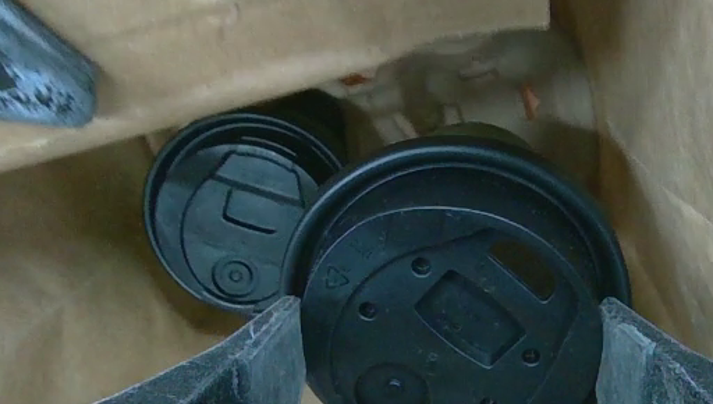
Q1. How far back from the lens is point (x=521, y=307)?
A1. Depth: 130 millimetres.

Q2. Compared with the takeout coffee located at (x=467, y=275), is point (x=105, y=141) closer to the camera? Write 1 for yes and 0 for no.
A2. 0

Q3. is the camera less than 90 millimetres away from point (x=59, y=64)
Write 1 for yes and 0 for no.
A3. 0

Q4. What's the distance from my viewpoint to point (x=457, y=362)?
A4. It's 138 millimetres away.

